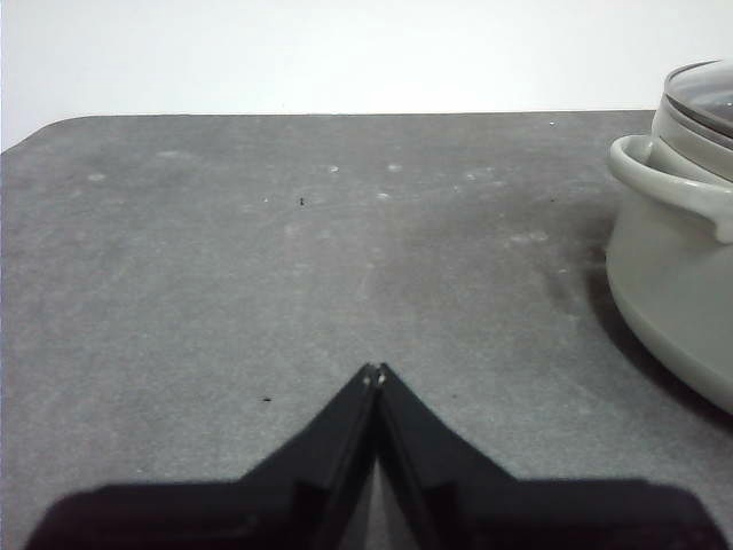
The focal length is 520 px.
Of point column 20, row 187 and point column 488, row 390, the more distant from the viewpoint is point column 20, row 187.
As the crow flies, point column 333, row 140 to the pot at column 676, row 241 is 0.456 meters.
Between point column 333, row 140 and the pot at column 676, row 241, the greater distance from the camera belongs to point column 333, row 140.
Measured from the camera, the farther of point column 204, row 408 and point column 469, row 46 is point column 469, row 46.
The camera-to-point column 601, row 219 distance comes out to 0.462 meters.
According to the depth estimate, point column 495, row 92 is 0.726 meters from the camera.
